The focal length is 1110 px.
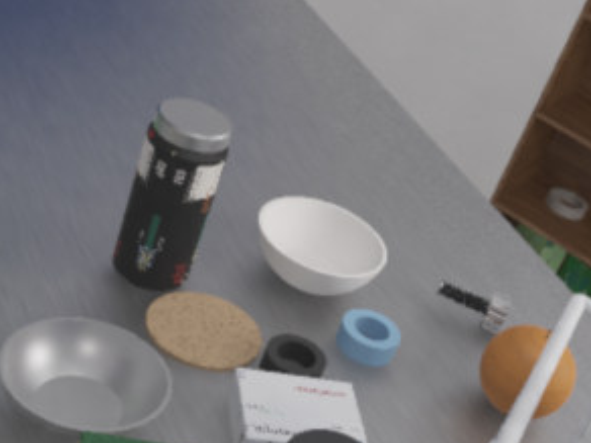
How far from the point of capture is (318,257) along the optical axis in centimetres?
101.5

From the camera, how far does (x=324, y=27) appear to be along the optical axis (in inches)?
59.43

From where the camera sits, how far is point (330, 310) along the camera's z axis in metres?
0.959

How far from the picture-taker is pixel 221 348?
0.863 metres
